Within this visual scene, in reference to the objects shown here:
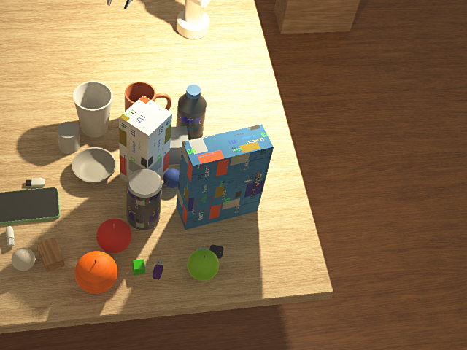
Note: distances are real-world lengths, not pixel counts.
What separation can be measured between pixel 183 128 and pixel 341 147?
1.33 m

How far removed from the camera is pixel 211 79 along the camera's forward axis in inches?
68.57

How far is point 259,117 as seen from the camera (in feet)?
5.54

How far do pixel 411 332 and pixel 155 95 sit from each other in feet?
4.22

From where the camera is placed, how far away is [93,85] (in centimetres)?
156.4

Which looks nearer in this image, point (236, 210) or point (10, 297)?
point (10, 297)

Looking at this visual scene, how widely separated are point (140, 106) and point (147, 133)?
0.213 ft

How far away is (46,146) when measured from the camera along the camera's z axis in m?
1.57

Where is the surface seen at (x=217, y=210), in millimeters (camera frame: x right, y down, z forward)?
(-32, 70, 1473)

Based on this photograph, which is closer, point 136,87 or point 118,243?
point 118,243

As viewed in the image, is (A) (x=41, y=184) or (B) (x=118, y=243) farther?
(A) (x=41, y=184)

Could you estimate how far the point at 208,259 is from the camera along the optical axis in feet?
4.57

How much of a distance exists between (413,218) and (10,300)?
1.66 meters

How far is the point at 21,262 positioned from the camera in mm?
1366

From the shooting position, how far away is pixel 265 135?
4.530ft

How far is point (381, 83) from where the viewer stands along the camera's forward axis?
9.940 ft

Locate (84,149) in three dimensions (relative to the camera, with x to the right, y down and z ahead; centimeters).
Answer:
(-31.5, -5.5, 158.0)
